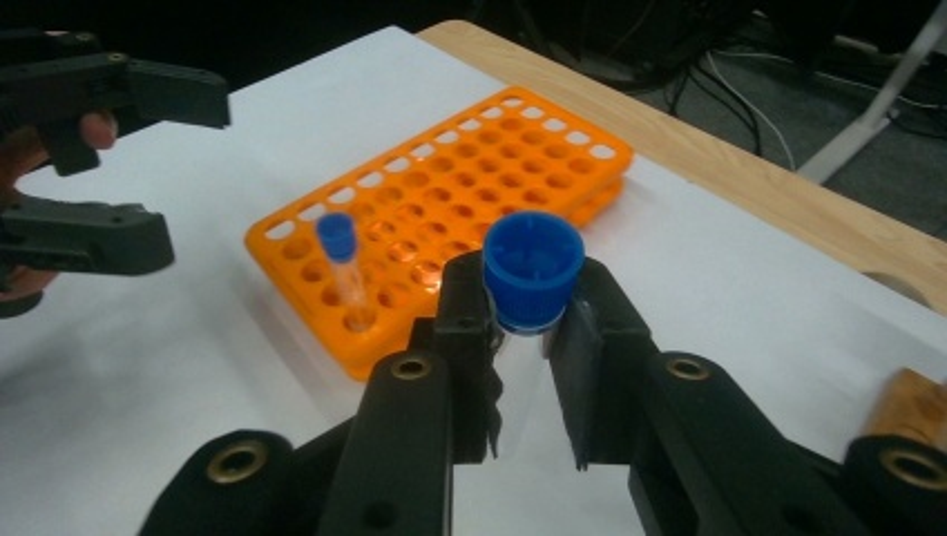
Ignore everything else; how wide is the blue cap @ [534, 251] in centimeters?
Approximately 1.5 cm

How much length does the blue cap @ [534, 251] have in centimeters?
Approximately 2.1 cm

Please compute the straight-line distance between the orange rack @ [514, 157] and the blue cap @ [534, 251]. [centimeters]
Approximately 27.8 cm

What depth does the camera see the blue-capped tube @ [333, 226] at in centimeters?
Approximately 20.3 cm

